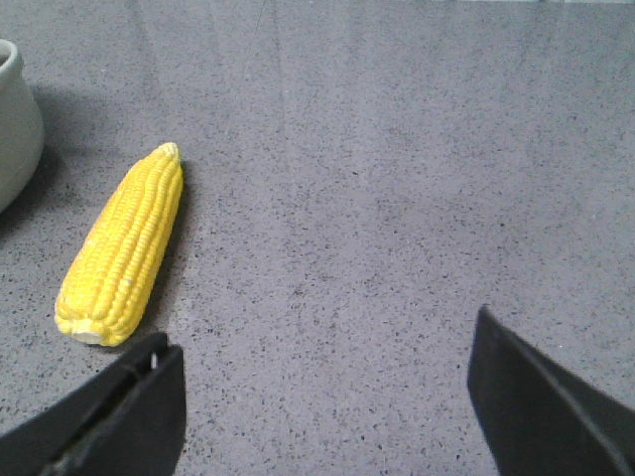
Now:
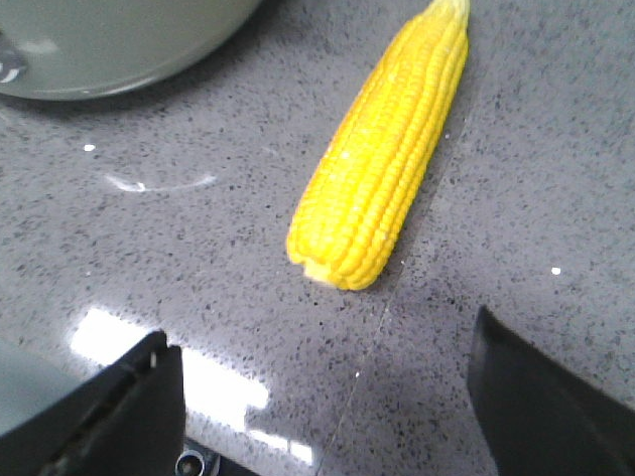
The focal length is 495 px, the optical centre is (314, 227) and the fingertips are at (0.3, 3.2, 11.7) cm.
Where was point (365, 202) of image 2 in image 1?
[107, 263]
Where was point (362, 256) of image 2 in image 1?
[111, 298]
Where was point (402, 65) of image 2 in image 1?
[128, 184]
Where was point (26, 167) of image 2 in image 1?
out of view
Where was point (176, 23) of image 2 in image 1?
out of view
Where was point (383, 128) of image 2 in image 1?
[116, 218]
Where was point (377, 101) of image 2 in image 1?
[111, 206]
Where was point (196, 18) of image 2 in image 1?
out of view
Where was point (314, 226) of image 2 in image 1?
[70, 292]
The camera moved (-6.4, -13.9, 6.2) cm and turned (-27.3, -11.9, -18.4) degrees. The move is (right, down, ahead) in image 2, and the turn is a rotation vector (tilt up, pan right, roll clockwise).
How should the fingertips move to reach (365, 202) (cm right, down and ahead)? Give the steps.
In image 1: (107, 263)
Lens distortion: small
Corrected for the turn = (107, 263) rotated by (27.3, 11.9, 18.4) degrees = (243, -32)
Shift in y = -32 − 202 = -234 px
Pixels from centre = -32 − 227 = -259 px
Depth = (focal length × move down − pixels from centre × move ahead) ÷ shift = (495 × (-13.9) − (-259) × 6.2) ÷ (-234) = (-6880.5 − (-1605.8)) ÷ (-234) = -5274.7 ÷ (-234) = 22.5 cm
Right of the camera = (x − centre x) × depth ÷ focal length = (365 − 314) × 22.5 ÷ 495 = 2.3 cm
Down from the camera = (y − centre y) × depth ÷ focal length = (202 − 227) × 22.5 ÷ 495 = -1.1 cm
Offset = (right, down, depth) − fingertips = (2.3, -1.1, 22.5) − (0.3, 3.2, 11.7) = (2.0, -4.3, 10.8) cm
Between the fingers? no
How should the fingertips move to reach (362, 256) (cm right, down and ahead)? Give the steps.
In image 1: (111, 298)
Lens distortion: small
Corrected for the turn = (111, 298) rotated by (27.3, 11.9, 18.4) degrees = (240, 7)
Shift in y = 7 − 256 = -249 px
Pixels from centre = 7 − 227 = -220 px
Depth = (focal length × move down − pixels from centre × move ahead) ÷ shift = (495 × (-13.9) − (-220) × 6.2) ÷ (-249) = (-6880.5 − (-1364)) ÷ (-249) = -5516.5 ÷ (-249) = 22.2 cm
Right of the camera = (x − centre x) × depth ÷ focal length = (362 − 314) × 22.2 ÷ 495 = 2.2 cm
Down from the camera = (y − centre y) × depth ÷ focal length = (256 − 227) × 22.2 ÷ 495 = 1.3 cm
Offset = (right, down, depth) − fingertips = (2.2, 1.3, 22.2) − (0.3, 3.2, 11.7) = (1.9, -1.9, 10.5) cm
Between the fingers? no
